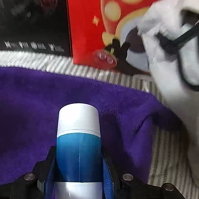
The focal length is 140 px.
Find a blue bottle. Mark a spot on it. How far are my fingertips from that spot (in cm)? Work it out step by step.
Where the fingertips would meet: pixel (80, 153), depth ≈ 12.9 cm
Blue bottle: pixel (78, 153), depth ≈ 9.6 cm
Ahead = object depth - fingertip depth = 9.6 - 12.9 = -3.3 cm
Right of the fingertips ≈ -0.1 cm
Down from the fingertips ≈ -0.9 cm
Distance = √(ahead² + right² + down²) = √((-3.3)² + (-0.1)² + (-0.9)²) = 3.4 cm
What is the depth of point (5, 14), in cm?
15.6
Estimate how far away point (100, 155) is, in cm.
10.2
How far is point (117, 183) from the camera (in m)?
0.072
